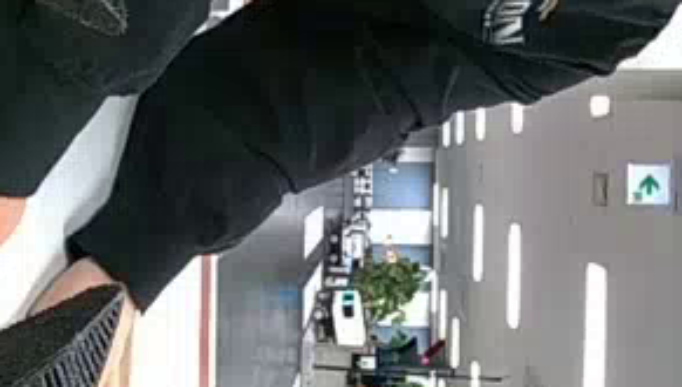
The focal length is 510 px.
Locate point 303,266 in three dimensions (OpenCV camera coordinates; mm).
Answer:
(-517, 977, 6972)

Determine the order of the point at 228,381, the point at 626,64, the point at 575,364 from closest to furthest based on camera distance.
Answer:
the point at 626,64
the point at 228,381
the point at 575,364

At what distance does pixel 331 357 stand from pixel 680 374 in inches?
188.56

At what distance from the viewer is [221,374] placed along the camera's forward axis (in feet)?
11.672

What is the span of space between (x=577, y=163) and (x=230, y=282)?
3.130 metres

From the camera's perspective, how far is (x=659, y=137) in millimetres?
3131

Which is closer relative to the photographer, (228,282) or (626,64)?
(626,64)

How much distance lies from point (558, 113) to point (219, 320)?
372.1cm

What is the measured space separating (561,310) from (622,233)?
158.0 cm

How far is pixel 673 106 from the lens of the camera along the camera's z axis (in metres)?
2.969

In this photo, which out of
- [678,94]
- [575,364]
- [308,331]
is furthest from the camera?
[308,331]

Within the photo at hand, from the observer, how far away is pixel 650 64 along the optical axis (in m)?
1.987

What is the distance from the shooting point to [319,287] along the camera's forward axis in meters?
8.702

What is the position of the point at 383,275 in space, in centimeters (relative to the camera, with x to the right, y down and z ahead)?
(79.0, 154.8, 983.2)

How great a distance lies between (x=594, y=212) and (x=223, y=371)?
3.124 m

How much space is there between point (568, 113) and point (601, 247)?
134.0cm

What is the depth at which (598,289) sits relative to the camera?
159.93 inches

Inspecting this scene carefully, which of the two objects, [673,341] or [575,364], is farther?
[575,364]

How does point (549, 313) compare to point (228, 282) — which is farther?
point (549, 313)

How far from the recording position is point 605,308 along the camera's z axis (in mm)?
3959

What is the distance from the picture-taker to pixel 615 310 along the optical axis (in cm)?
378.7

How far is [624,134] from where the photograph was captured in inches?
141.64

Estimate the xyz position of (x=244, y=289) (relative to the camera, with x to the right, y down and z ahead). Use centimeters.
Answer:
(-78.1, 77.2, 414.3)
